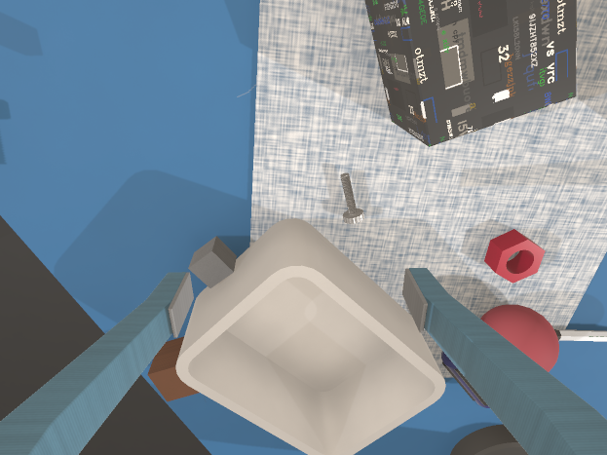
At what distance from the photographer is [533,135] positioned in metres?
0.246

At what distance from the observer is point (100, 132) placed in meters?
0.228

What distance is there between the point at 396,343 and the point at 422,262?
7.4 centimetres

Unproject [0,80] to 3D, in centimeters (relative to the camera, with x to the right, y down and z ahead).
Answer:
(-17.2, -8.3, 21.1)

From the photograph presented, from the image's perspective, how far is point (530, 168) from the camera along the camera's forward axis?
25.6 centimetres

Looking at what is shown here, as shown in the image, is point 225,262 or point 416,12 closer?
point 416,12

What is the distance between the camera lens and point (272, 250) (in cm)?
23.0

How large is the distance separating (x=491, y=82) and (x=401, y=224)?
121 millimetres

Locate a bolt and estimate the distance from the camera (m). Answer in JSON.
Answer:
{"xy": [349, 196], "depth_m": 0.245}

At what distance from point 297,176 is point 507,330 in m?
0.188

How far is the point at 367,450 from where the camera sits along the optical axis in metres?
0.388

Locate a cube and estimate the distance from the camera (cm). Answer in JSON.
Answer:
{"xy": [212, 262], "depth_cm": 24.9}

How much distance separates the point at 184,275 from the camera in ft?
0.446

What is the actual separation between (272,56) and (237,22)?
0.025 meters

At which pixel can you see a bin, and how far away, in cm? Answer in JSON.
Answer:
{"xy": [308, 347], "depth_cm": 31.1}

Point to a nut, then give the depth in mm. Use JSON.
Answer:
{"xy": [519, 262], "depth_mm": 282}

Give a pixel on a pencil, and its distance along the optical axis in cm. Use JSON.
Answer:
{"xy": [585, 335], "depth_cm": 32.0}

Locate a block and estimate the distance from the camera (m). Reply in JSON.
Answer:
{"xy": [168, 372], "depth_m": 0.277}

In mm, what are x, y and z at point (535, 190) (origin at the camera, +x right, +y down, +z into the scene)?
(164, -26, 264)

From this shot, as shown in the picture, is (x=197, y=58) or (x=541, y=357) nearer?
(x=197, y=58)

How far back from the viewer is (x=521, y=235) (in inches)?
10.53

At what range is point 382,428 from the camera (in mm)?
273
